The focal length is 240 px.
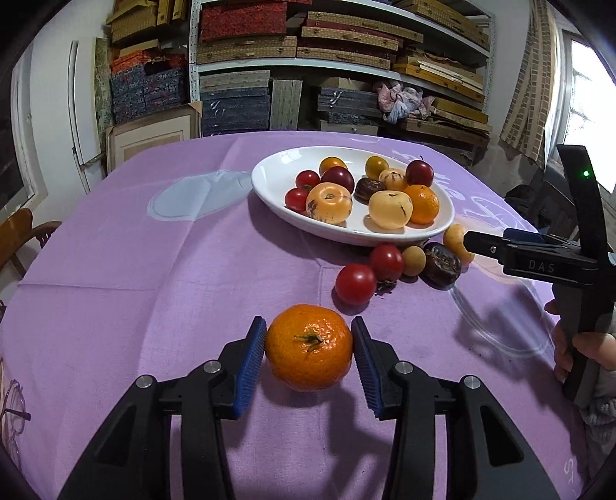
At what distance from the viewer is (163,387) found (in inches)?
2.58

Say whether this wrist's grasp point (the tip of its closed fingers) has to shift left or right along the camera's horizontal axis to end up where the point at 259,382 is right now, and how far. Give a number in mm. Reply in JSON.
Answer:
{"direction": "left", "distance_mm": 30}

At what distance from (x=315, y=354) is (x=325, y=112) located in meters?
1.37

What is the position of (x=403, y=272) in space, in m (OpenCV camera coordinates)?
(0.083, 0.009, 0.198)

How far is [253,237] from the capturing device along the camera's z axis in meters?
0.23

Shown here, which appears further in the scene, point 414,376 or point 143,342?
point 143,342

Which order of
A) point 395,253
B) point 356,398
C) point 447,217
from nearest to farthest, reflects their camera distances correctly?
point 356,398, point 395,253, point 447,217

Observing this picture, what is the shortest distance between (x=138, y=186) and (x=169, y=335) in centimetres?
34.2

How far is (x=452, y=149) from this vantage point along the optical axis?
1230 mm

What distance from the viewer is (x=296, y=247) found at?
0.23m

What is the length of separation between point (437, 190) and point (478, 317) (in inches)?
7.62

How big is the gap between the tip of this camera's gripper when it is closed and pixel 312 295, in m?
0.06

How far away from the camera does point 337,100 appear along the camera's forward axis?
3.605ft

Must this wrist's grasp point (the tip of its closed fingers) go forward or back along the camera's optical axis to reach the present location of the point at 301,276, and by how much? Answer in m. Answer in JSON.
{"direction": "forward", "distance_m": 0.068}

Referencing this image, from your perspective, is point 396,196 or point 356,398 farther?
point 396,196

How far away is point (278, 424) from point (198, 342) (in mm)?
78

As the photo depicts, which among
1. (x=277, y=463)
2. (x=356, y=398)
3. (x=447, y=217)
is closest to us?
(x=277, y=463)

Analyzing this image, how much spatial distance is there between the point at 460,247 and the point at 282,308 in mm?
182

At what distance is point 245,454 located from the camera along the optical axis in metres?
0.10

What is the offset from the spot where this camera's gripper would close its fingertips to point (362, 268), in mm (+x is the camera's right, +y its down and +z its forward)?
(39, -30, 41)

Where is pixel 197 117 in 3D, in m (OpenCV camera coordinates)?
(-0.593, -0.768, 0.983)

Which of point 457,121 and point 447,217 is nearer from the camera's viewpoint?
point 447,217

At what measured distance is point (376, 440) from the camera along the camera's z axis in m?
0.10

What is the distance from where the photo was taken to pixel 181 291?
17.2 cm

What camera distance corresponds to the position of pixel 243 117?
1.11 m

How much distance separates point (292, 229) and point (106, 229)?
263mm

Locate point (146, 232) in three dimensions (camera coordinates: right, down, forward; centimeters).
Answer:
(-19.6, -3.6, 23.4)
